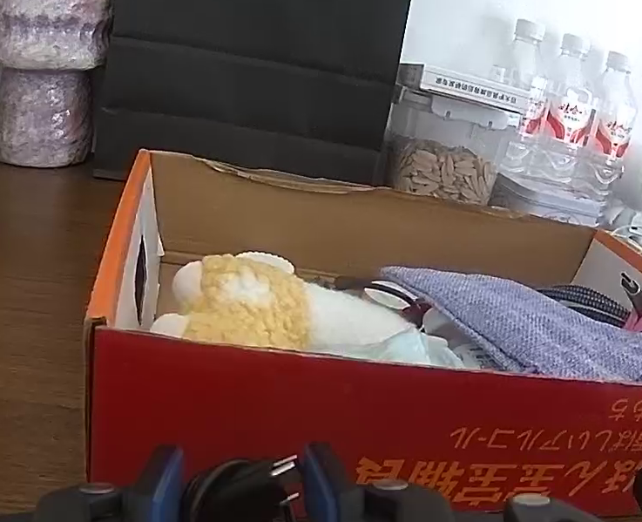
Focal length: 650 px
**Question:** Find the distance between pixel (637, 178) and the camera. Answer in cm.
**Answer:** Roughly 71 centimetres from the viewpoint.

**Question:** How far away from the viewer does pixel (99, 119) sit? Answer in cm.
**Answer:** Close to 54 centimetres.

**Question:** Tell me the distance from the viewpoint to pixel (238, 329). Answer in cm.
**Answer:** Approximately 23 centimetres.

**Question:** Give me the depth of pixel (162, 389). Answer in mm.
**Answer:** Somewhere near 182 millimetres.

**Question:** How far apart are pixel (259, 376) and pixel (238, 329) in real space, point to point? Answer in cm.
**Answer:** About 4 centimetres.

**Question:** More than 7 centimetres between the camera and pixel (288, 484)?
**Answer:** Yes.

